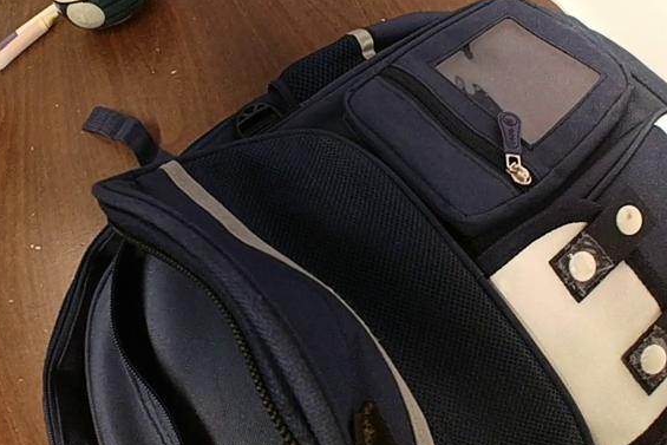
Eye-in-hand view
In which direction and by how much should the end effector translate sideways to align with the zipper at <507, 158>? Report lengths in cm. Write numbers in words.

Eight centimetres to the right

For the gripper to line up with the zipper at <507, 158>, what vertical move in the gripper frame is needed? Report lengths in cm. Write numbers in words.

Three centimetres up

Determine whether the strap at <108, 123> is positioned to the right of the gripper in the frame. Yes or no?

No

need the TCP aimed at the strap at <108, 123>, camera frame up or down?

Up

Robot, how far forward along the gripper's axis is the strap at <108, 123> from your fingertips? Report lengths in cm. Write numbers in words.

Twenty-four centimetres

Along the gripper's pointing direction, would the zipper at <507, 158> lie beyond a 5.1 centimetres advance? Yes or no?

Yes

